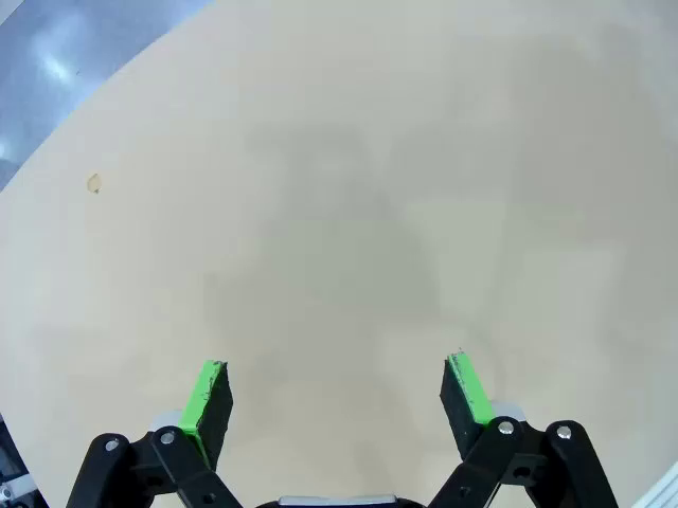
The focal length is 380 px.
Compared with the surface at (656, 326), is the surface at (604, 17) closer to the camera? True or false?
false

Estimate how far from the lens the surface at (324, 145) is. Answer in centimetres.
26.6

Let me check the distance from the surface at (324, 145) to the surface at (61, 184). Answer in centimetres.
24.9

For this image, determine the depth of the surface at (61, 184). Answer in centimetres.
29.0

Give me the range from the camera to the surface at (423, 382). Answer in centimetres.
23.9

